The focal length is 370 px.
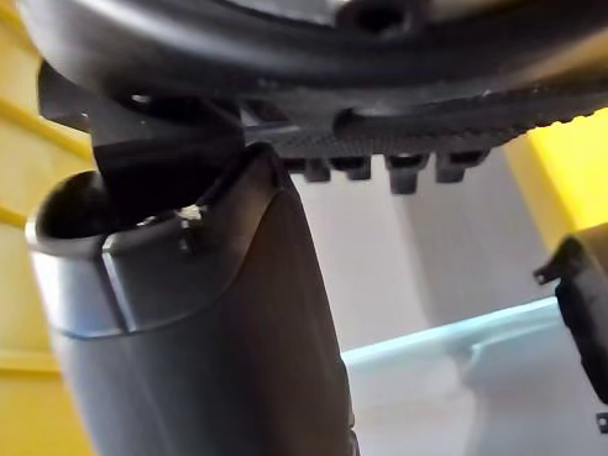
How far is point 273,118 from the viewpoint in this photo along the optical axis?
7.3 cm

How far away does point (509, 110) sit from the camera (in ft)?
0.216

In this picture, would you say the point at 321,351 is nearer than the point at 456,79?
No

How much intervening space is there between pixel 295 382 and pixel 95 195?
0.051 meters

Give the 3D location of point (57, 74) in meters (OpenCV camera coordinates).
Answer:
(-0.045, -0.028, 0.072)

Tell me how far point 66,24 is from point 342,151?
0.054m

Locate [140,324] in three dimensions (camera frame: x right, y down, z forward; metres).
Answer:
(-0.024, 0.014, 0.059)

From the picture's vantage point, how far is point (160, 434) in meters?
0.064

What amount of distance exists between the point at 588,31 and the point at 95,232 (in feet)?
0.283

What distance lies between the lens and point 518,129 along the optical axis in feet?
0.237

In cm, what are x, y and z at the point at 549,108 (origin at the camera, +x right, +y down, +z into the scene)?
(4.5, -2.2, 6.4)

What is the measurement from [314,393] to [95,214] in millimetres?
53

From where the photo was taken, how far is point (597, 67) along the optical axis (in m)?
0.056

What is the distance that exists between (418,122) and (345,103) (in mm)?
18

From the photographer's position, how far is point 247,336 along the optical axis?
0.207 ft

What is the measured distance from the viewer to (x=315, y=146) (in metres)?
0.083

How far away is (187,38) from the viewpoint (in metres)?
0.054

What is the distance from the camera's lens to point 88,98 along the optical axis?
7.0 centimetres
